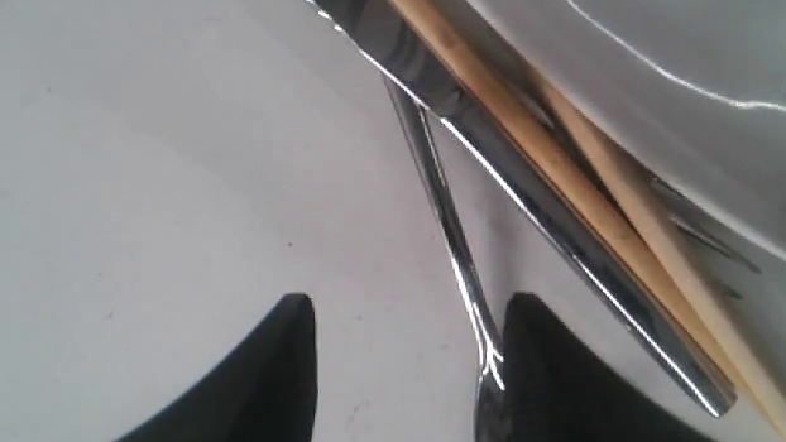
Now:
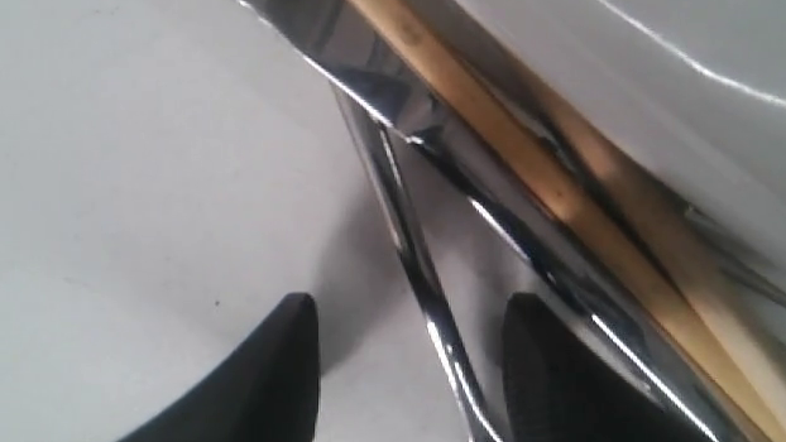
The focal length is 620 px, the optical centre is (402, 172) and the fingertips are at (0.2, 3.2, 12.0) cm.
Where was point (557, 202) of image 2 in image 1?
[551, 168]
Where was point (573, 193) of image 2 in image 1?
[564, 162]
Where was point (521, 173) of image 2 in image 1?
[524, 144]
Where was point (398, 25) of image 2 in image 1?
[438, 32]
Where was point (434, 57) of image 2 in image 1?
[464, 58]
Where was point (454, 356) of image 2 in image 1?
[471, 292]
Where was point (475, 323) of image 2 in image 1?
[488, 266]
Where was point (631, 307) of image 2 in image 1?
[607, 254]
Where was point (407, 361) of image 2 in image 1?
[434, 294]
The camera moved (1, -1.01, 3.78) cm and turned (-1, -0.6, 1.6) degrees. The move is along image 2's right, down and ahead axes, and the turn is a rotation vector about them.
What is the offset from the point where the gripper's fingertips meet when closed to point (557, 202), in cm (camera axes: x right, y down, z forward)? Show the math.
Same point in image 1: (551, 168)
Lens distortion: small
Without the rotation = (551, 168) rotated by (1, 0.6, -1.6) degrees = (558, 153)
Shift in y = 153 − 202 = -49 px
Pixels from centre = 153 − 172 = -19 px
Depth = (focal length × move down − pixels from centre × move ahead) / shift = (620 × (-1.01) − (-19) × 3.78) / (-49) = (-626.2 − (-71.82)) / (-49) = -554.38 / (-49) = 11.3 cm
Right of the camera = (x − centre x) × depth / focal length = (557 − 402) × 11.3 / 620 = 2.8 cm
Down from the camera = (y − centre y) × depth / focal length = (202 − 172) × 11.3 / 620 = 0.5 cm
From the fingertips = (right, down, depth) − fingertips = (2.8, 0.5, 11.3) − (0.2, 3.2, 12.0) = (2.6, -2.7, -0.7) cm
Between the fingers? no
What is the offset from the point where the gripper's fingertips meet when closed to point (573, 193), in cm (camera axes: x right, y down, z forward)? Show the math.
Same point in image 1: (564, 162)
Lens distortion: small
Without the rotation = (564, 162) rotated by (1, 0.6, -1.6) degrees = (571, 147)
Shift in y = 147 − 193 = -46 px
Pixels from centre = 147 − 172 = -25 px
Depth = (focal length × move down − pixels from centre × move ahead) / shift = (620 × (-1.01) − (-25) × 3.78) / (-46) = (-626.2 − (-94.5)) / (-46) = -531.7 / (-46) = 11.6 cm
Right of the camera = (x − centre x) × depth / focal length = (573 − 402) × 11.6 / 620 = 3.2 cm
Down from the camera = (y − centre y) × depth / focal length = (193 − 172) × 11.6 / 620 = 0.4 cm
From the fingertips = (right, down, depth) − fingertips = (3.2, 0.4, 11.6) − (0.2, 3.2, 12.0) = (3.0, -2.8, -0.4) cm
Between the fingers? no
